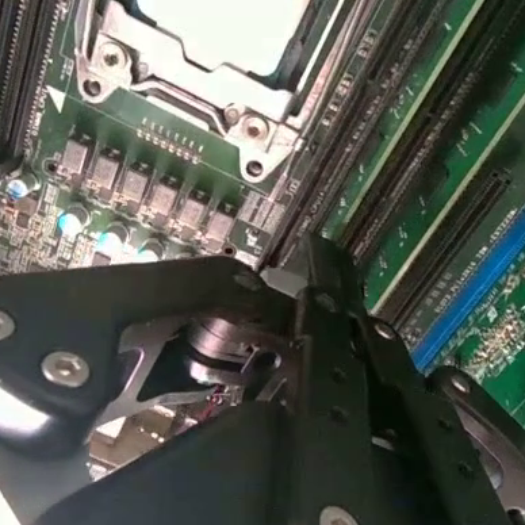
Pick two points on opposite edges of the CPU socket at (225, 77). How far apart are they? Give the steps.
Actual size ≈ 7.9 cm
Edge pixels: (77, 77), (336, 77)
Size in the image = 336 - 77 = 259 px
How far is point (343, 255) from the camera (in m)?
0.159
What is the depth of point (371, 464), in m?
0.078
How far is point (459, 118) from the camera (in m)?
0.158
